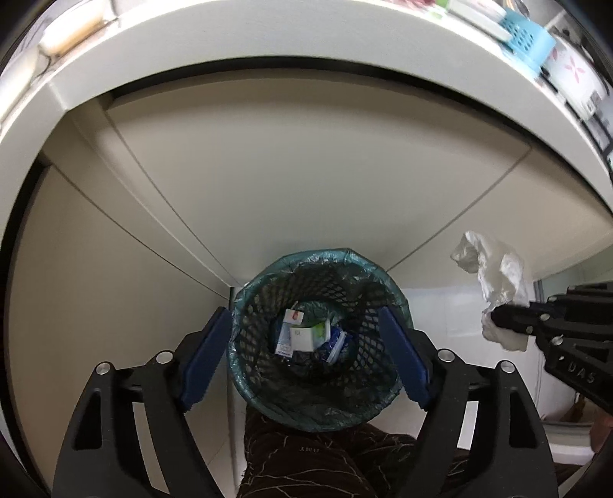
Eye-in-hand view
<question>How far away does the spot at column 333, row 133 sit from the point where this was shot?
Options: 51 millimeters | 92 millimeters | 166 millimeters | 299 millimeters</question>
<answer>166 millimeters</answer>
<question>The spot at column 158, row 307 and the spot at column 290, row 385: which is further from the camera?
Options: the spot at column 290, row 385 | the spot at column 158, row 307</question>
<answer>the spot at column 290, row 385</answer>
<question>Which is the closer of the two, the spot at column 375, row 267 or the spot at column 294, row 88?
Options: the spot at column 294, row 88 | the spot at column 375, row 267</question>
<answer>the spot at column 294, row 88</answer>
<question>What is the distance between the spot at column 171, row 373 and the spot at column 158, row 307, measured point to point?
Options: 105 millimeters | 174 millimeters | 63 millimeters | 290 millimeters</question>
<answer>290 millimeters</answer>
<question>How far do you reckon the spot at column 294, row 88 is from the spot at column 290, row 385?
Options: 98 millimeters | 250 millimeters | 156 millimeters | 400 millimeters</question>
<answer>400 millimeters</answer>
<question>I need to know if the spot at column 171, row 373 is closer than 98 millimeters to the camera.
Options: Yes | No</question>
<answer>Yes</answer>
